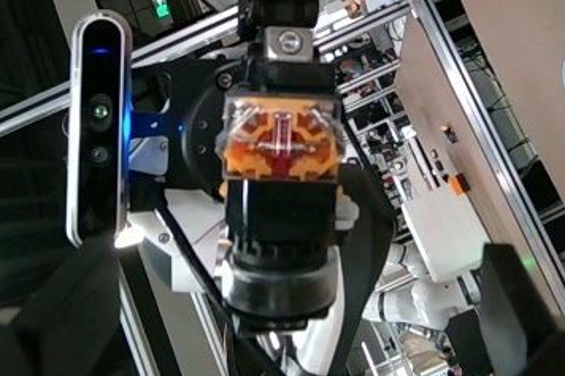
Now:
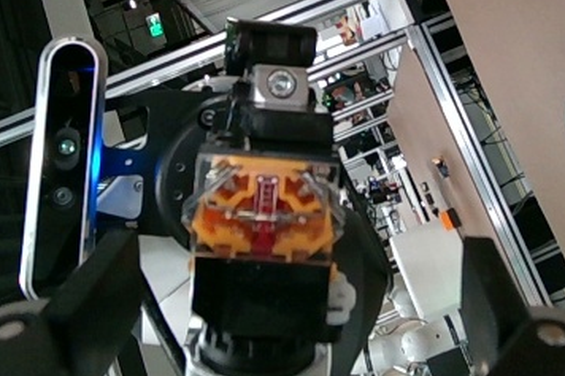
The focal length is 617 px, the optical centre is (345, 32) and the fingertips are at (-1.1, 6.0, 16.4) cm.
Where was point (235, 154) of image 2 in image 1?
[255, 96]
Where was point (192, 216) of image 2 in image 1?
[224, 147]
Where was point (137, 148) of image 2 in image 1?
[161, 112]
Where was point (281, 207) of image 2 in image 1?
[295, 137]
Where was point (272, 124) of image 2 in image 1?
[284, 73]
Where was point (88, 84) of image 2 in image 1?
[116, 55]
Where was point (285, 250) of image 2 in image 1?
[299, 172]
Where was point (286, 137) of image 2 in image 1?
[296, 83]
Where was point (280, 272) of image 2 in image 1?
[296, 190]
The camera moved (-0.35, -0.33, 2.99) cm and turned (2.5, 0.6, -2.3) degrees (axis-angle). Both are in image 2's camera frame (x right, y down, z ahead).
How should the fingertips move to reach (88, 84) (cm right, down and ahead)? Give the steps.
Match in image 1: (116, 55)
Lens distortion: small, but the point shifts too little to triangulate reliably
Depth ≈ 30.9 cm
Right of the camera = (x - centre x) · depth / focal length = (88 - 345) · 30.9 / 617 = -12.9 cm
Down from the camera = (y - centre y) · depth / focal length = (84 - 32) · 30.9 / 617 = 2.6 cm
Offset = (right, down, depth) - fingertips = (-12.9, 2.6, 30.9) - (-1.1, 6.0, 16.4) = (-11.8, -3.4, 14.5) cm
Between the fingers? no
